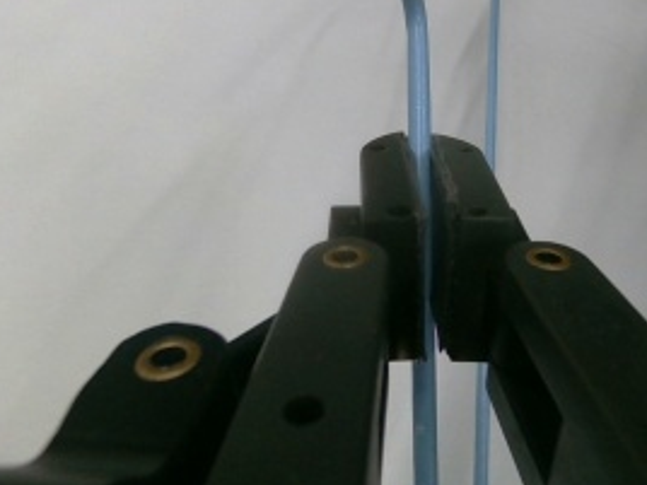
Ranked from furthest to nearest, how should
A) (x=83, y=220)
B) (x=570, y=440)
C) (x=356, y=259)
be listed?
(x=83, y=220) > (x=356, y=259) > (x=570, y=440)

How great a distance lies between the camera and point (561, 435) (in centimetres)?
6.0

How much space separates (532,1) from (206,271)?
0.268 metres

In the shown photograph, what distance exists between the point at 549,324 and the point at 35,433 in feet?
0.802

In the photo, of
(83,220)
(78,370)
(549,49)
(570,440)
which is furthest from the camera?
(549,49)

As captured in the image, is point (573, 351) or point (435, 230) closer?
point (573, 351)

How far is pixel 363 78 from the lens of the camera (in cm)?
30.7

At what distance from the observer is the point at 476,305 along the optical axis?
3.46 inches

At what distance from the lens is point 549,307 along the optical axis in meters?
0.067

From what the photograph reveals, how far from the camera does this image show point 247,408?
2.21 inches

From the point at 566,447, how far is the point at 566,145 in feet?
0.879

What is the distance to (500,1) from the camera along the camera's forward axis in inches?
12.88

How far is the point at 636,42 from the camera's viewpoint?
0.314m

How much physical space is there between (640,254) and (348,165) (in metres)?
0.165

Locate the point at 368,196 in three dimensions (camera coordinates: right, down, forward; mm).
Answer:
(8, -8, 95)

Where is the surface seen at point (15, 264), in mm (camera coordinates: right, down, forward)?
(-147, 10, 271)

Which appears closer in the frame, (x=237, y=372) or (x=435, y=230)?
(x=237, y=372)

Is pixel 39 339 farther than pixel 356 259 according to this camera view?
Yes

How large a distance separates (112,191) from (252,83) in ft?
0.317

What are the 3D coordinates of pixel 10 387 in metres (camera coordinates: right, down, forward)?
(-0.137, 0.064, 0.250)

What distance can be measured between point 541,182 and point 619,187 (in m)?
0.045

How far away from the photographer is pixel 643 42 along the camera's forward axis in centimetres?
31.4

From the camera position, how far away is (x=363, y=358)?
2.43 inches
